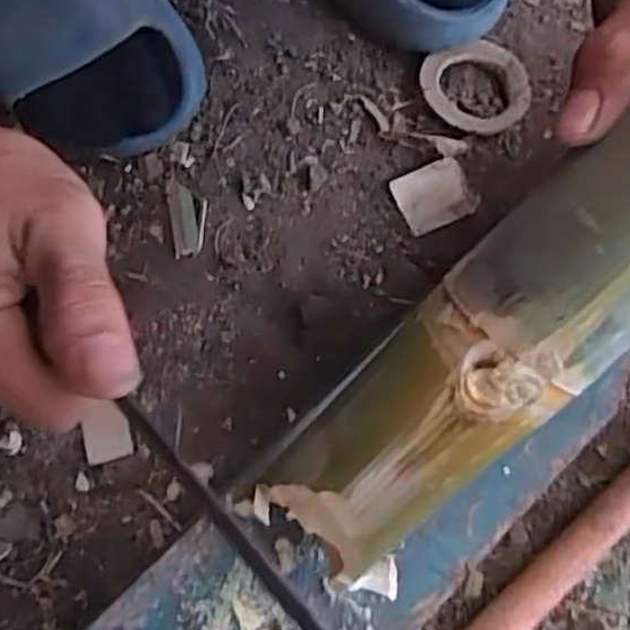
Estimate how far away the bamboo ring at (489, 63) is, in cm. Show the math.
Opposite edges: (419, 88), (531, 88)
True size ≈ 7.3 cm
Apparent size = 531 - 419 = 112 px
Focal length ≈ 760 px
Depth = focal length × true size / apparent size = 760 × 7.3 / 112 = 49.5 cm
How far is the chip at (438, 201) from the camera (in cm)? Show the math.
Opposite edges: (399, 213), (467, 180)
True size ≈ 4.8 cm
Apparent size = √((467 - 399)² + (213 - 180)²) = 76 px
Depth = focal length × true size / apparent size = 760 × 4.8 / 76 = 48.0 cm
